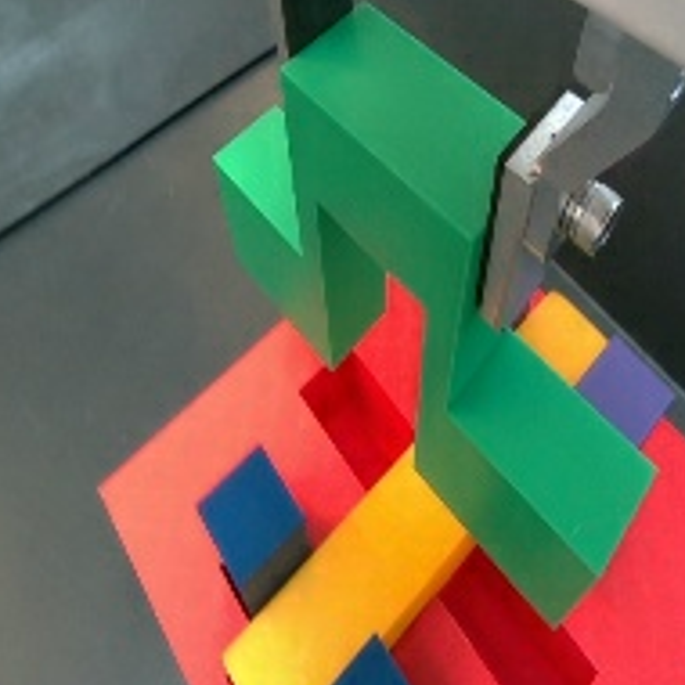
is the spot at (131, 16) more distant from the lens than the spot at (629, 59)
True or false? Answer: true
Let me know the depth of the spot at (636, 434). Measure in cm. Answer: 21.4cm
Compare the depth of the spot at (542, 657) and the spot at (70, 528); which is closer to the camera? Answer: the spot at (542, 657)
Which is closer to where the photo was taken from, the spot at (358, 398) or the spot at (232, 492)? Answer: the spot at (232, 492)
